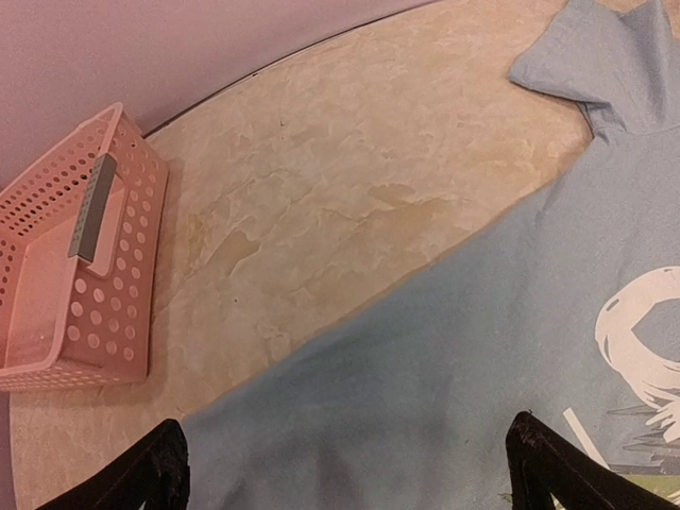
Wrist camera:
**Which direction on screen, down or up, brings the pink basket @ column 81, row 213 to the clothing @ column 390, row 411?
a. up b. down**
b

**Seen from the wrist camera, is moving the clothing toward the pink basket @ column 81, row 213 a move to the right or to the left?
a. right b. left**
b

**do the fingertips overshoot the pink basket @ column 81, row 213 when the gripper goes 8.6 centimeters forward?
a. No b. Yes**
a

